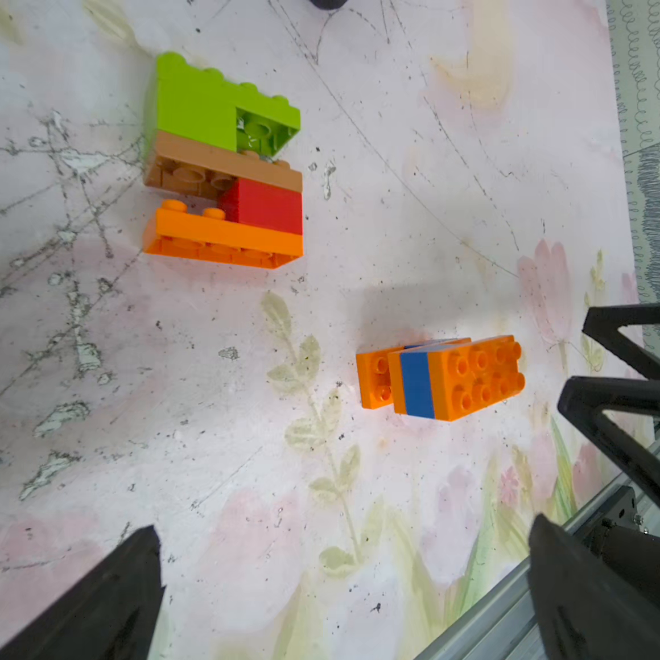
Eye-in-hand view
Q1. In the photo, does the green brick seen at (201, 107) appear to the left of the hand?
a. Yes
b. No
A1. a

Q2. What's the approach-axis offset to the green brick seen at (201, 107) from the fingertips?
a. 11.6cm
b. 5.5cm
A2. a

